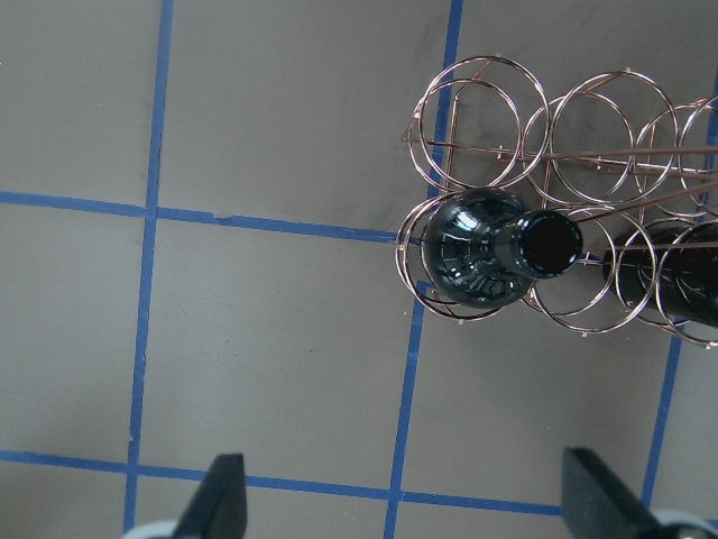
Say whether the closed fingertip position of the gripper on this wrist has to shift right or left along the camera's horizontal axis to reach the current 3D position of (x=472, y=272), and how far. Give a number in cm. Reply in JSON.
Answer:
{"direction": "right", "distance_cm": 4.8}

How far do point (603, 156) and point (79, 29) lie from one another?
1.516 feet

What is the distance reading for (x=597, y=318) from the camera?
468mm

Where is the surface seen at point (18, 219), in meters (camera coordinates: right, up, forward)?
(-0.305, 0.041, 0.453)

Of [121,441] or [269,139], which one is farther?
[121,441]

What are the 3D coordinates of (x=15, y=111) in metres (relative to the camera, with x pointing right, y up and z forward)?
(-0.301, 0.133, 0.443)

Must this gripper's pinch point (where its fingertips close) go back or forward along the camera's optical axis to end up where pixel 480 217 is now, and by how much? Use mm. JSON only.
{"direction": "forward", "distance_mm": 126}

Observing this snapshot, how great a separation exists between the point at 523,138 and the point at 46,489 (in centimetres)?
52.6

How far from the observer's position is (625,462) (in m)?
0.486

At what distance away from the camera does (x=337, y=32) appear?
439 mm

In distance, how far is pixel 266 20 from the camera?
1.433 feet

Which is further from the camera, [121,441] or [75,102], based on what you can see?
[121,441]

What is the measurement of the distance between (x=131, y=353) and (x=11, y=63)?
269mm

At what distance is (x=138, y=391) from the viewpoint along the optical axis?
47.2 centimetres

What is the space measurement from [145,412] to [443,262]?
1.093 ft

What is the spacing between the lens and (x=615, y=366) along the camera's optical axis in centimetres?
47.5

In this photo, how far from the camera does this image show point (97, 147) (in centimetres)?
44.7

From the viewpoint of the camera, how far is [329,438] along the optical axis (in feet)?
1.572

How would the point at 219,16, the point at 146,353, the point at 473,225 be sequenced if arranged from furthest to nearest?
the point at 146,353
the point at 219,16
the point at 473,225

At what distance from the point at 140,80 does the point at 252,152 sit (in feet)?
0.367

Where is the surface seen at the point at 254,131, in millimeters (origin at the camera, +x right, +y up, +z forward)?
(-96, 116, 447)

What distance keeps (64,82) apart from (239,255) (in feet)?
0.682

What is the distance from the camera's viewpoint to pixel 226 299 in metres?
0.463

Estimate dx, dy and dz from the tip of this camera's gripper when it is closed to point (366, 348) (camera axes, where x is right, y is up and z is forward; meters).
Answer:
(-0.010, -0.015, 0.310)

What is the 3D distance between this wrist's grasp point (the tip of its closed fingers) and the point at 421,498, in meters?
0.366

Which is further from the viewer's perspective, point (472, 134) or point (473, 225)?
point (472, 134)

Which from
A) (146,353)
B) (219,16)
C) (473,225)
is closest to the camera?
(473,225)
